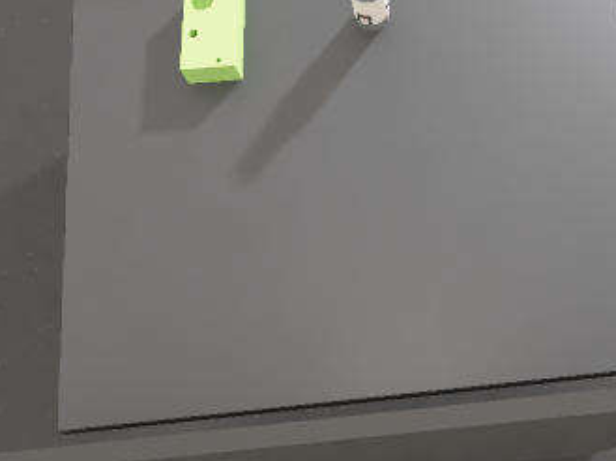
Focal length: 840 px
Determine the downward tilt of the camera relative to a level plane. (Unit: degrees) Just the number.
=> 70
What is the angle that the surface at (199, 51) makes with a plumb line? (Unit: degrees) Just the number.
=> 90
